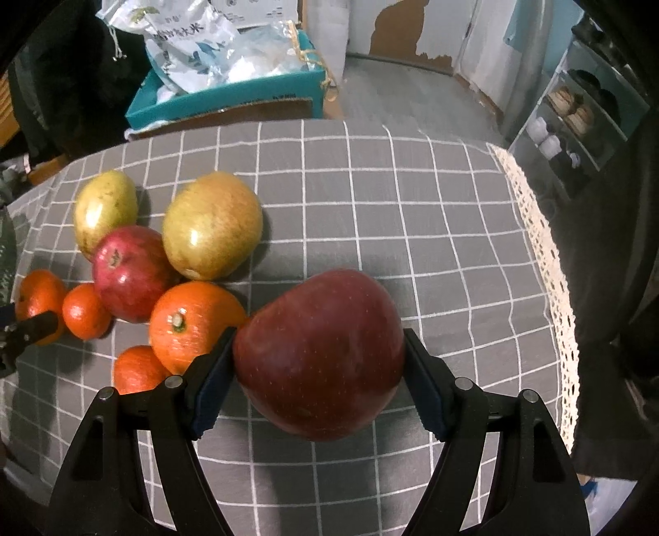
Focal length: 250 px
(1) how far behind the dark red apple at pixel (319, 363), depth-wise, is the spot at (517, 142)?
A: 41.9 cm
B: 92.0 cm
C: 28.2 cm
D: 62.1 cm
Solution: D
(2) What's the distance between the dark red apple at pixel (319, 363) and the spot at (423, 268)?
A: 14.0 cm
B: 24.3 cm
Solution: A
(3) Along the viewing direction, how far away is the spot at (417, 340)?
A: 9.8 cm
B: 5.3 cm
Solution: A
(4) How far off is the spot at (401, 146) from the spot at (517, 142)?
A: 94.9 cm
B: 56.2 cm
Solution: A
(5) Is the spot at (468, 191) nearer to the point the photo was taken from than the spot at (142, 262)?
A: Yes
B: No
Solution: B
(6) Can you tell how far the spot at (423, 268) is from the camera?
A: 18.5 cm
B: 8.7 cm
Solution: A
